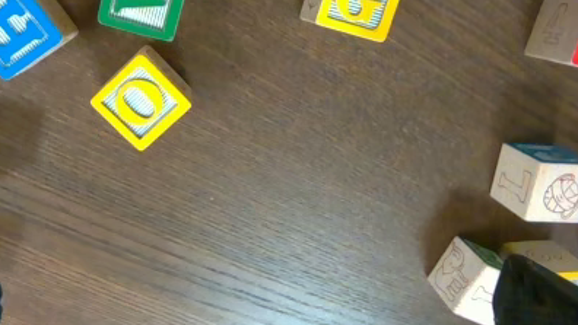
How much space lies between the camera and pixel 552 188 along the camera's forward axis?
23.9 centimetres

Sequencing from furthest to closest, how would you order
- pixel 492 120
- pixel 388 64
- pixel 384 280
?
1. pixel 384 280
2. pixel 492 120
3. pixel 388 64

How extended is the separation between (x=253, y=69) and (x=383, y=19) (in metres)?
0.06

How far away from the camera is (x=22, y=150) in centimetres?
21.3

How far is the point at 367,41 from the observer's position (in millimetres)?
227

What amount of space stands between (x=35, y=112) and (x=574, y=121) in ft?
0.90

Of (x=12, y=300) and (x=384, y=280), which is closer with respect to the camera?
(x=12, y=300)

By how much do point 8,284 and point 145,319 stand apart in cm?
7.4

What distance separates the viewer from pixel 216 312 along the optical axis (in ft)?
0.87

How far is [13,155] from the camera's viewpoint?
8.39 inches

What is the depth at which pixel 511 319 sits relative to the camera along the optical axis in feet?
0.31

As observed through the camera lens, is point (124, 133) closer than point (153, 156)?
Yes

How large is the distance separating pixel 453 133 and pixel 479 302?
0.09m

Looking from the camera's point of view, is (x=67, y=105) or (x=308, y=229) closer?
(x=67, y=105)

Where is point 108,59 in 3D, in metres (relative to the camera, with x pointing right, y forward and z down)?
(-0.082, 0.206, -0.047)

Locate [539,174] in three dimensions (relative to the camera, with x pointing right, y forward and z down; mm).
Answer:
(115, 235, 5)

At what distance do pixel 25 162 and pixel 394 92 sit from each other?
0.602ft

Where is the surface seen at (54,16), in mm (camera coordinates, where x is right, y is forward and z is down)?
(-93, 176, -58)

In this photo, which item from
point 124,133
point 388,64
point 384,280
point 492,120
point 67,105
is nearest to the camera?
point 124,133

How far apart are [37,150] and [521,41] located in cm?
24.2

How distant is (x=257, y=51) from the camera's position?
219 mm

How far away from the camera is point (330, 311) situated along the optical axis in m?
0.28

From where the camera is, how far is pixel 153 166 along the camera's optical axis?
22.9cm
